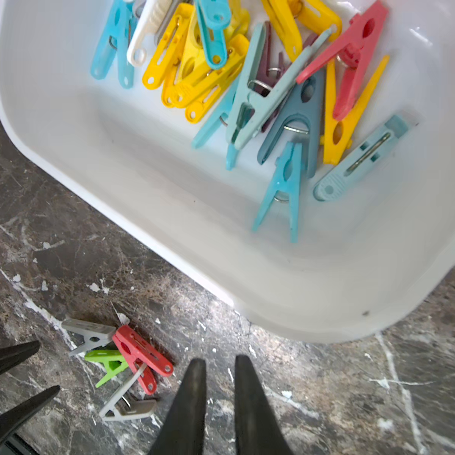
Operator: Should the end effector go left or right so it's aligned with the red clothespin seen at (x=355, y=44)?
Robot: Right.
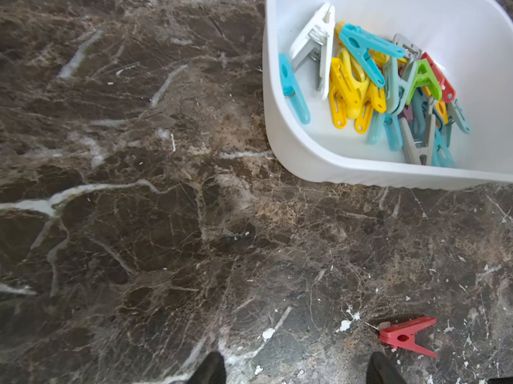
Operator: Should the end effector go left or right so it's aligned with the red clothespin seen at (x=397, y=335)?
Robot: Right.
